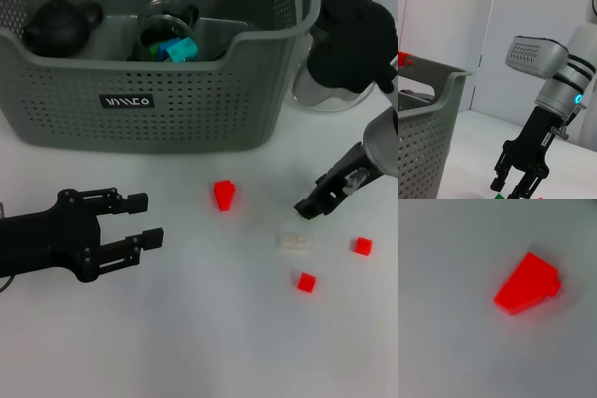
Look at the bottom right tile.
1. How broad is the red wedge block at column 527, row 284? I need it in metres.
0.034
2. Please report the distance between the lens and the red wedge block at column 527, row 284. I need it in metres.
0.216
